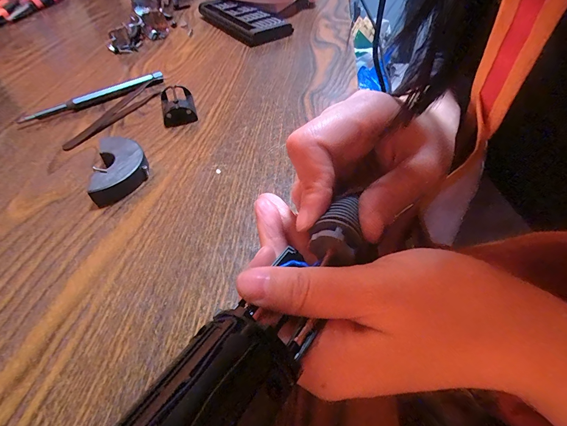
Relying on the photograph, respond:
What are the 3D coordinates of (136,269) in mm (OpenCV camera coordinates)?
(-86, 33, 179)

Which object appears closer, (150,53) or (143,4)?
(150,53)

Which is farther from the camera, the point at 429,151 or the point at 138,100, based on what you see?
the point at 138,100

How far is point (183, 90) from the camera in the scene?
30.1cm

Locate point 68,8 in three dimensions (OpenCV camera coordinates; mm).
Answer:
(-374, -355, 532)

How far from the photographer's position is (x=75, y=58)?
38.5cm

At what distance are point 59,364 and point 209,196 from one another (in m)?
0.123

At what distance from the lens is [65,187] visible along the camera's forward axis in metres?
0.229

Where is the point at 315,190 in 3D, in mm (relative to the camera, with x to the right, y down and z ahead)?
(13, -9, 128)

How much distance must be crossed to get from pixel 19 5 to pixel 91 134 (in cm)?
39.3

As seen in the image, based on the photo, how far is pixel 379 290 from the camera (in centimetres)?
10.2

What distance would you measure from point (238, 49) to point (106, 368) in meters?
0.373

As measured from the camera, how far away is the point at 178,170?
0.237 metres

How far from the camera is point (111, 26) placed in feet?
1.654

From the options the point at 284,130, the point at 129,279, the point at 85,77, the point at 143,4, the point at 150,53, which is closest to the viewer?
the point at 129,279

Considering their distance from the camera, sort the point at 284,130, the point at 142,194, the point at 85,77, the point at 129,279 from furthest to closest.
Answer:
1. the point at 85,77
2. the point at 284,130
3. the point at 142,194
4. the point at 129,279

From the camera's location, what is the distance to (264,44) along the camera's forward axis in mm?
390

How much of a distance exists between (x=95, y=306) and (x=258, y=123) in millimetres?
190

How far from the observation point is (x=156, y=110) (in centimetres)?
30.0

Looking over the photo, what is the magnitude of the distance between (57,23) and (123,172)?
44.2cm

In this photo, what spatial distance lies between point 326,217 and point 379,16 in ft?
0.833

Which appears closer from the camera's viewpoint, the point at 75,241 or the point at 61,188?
the point at 75,241

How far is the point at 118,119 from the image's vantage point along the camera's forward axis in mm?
289
